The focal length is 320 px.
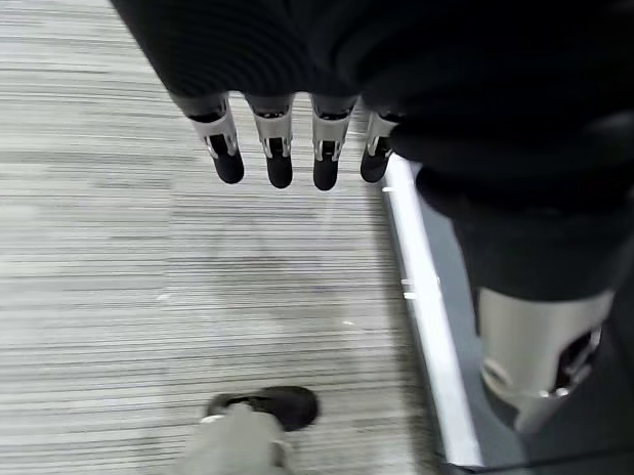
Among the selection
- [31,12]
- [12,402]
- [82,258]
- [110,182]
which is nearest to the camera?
[12,402]

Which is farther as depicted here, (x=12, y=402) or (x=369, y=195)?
(x=369, y=195)

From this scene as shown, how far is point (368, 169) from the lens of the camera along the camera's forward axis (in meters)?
0.163

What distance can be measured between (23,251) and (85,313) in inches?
6.63

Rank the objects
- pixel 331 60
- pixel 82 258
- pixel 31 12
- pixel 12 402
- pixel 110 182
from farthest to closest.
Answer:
pixel 31 12
pixel 110 182
pixel 82 258
pixel 12 402
pixel 331 60

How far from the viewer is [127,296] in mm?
567

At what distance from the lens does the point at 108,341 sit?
533mm

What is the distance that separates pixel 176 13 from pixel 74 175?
0.744m

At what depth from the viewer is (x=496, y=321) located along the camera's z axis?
6.3 centimetres

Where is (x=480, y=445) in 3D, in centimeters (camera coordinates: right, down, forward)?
(21.4, 27.3, 40.3)

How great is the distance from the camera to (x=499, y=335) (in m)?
0.064

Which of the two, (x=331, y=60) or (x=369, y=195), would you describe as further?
(x=369, y=195)

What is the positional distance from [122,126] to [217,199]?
0.271 m

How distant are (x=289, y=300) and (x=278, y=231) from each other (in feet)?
0.471

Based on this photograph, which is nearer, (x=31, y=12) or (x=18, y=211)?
(x=18, y=211)

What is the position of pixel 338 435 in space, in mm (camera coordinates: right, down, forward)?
(35, 326, 512)

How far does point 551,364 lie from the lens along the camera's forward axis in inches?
2.37

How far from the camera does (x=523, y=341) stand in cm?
6.0

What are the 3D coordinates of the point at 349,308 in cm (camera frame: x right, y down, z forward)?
(6.2, 13.6, 60.2)

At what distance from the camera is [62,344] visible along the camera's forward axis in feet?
1.718

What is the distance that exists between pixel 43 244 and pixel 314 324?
0.508 metres

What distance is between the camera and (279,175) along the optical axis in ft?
0.650

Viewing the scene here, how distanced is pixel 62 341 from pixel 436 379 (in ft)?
1.971
